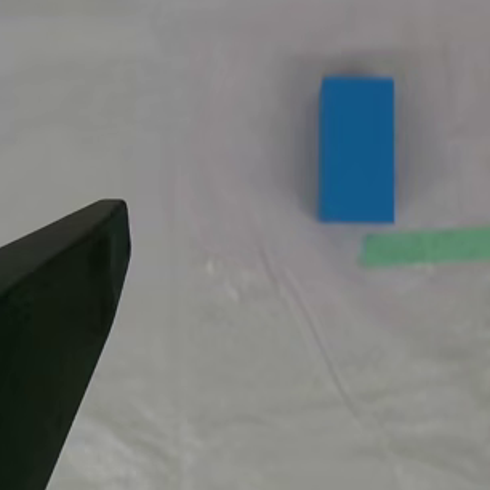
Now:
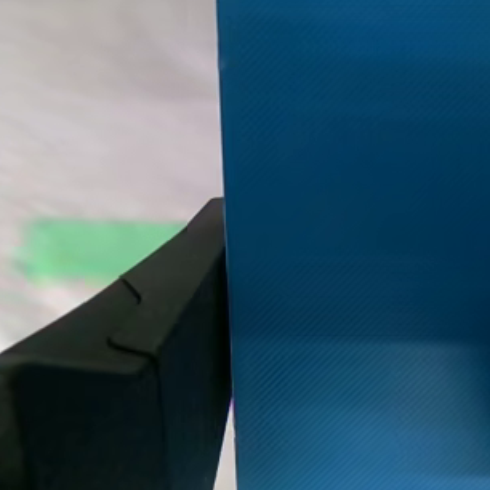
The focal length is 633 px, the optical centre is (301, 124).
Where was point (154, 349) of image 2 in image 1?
on the gripper
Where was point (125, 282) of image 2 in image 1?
on the gripper
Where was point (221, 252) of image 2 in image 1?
on the gripper
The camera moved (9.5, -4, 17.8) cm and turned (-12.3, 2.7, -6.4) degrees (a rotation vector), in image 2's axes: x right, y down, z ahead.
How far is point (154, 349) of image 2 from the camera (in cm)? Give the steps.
Same point in image 1: it moves with the camera, so can't triangulate
Depth by eye ~ 5.8 cm
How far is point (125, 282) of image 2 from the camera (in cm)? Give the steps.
Same point in image 1: it moves with the camera, so can't triangulate
Depth by eye ~ 7.2 cm
